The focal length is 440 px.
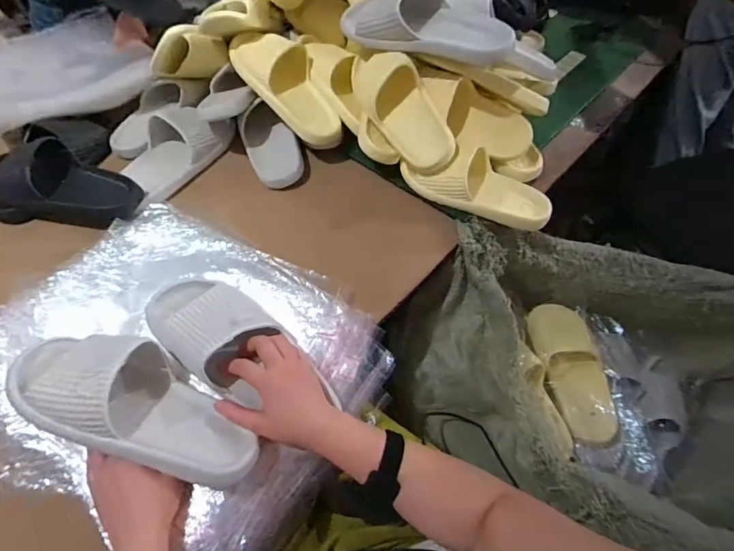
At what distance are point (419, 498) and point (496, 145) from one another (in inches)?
23.47

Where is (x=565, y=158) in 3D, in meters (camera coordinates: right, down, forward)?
(0.381, -0.225, 0.851)

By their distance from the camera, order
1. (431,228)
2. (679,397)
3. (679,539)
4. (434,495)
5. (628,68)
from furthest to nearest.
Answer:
(628,68)
(679,397)
(431,228)
(679,539)
(434,495)

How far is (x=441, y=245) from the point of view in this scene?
71.7 cm

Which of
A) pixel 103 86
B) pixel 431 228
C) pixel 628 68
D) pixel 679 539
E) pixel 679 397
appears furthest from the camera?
pixel 628 68

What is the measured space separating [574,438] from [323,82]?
77.1 cm

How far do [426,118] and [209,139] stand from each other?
0.405 meters

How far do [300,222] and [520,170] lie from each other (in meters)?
0.408

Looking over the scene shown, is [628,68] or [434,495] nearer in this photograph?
[434,495]

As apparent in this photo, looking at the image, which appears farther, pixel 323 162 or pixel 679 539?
pixel 323 162

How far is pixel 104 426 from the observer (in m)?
0.455

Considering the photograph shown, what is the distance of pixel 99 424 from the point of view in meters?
0.458

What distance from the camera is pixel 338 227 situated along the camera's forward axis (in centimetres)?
79.2

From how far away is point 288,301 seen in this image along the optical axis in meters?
0.607

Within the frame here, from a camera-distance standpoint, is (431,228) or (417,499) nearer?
(417,499)

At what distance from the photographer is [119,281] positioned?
629 millimetres

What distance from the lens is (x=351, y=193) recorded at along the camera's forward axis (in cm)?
79.4

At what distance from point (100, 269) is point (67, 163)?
217mm

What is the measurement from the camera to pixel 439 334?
75.6 cm

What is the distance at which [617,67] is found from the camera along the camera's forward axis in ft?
3.764

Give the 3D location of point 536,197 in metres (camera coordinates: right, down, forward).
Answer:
(0.281, -0.129, 0.733)

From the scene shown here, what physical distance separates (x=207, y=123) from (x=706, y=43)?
4.043 ft

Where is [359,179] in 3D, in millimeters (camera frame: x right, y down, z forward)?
(-14, -174, 795)
